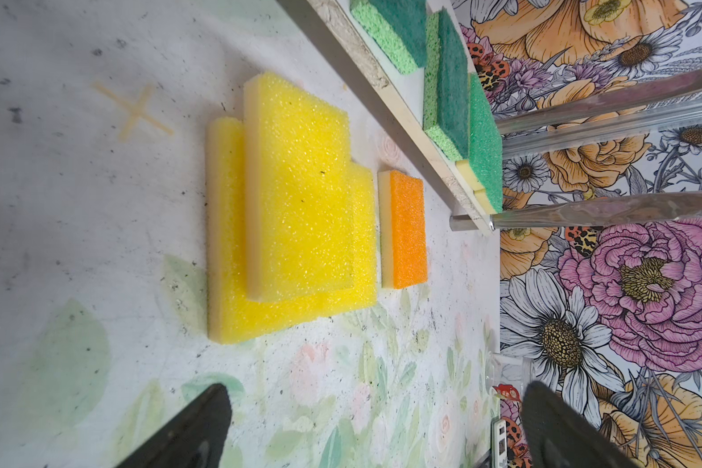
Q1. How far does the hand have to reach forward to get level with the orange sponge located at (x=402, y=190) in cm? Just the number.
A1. 24.2

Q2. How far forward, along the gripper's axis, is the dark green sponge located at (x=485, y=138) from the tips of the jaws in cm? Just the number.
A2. 31.4

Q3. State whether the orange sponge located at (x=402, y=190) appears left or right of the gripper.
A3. right

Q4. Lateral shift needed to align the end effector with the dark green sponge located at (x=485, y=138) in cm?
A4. 13.7 right

